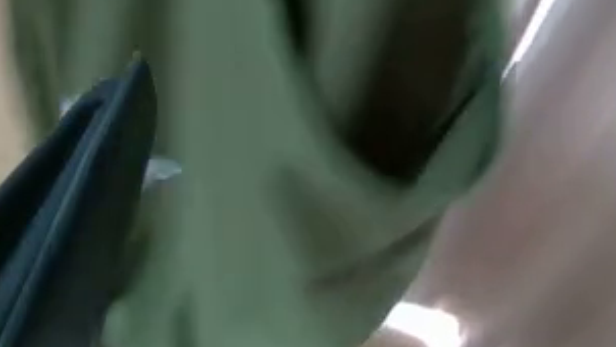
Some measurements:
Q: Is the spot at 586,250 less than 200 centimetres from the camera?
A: Yes.
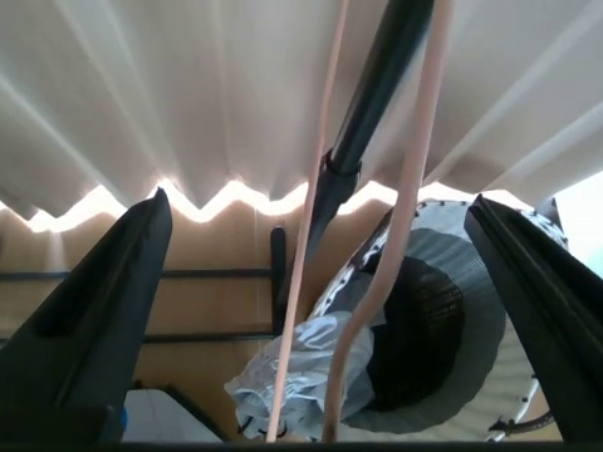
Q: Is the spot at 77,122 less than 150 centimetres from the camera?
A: Yes.
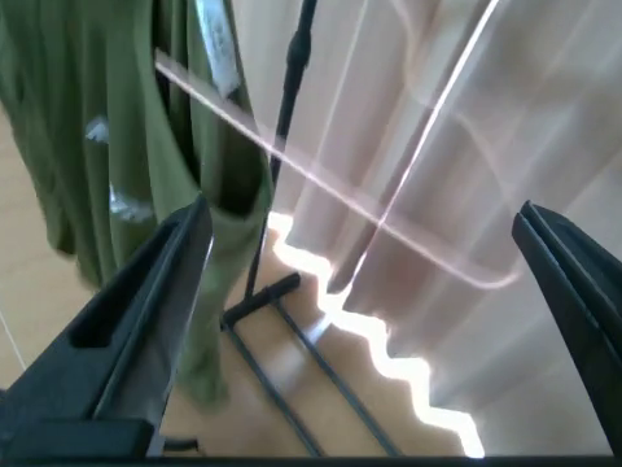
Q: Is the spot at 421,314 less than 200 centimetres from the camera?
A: Yes.
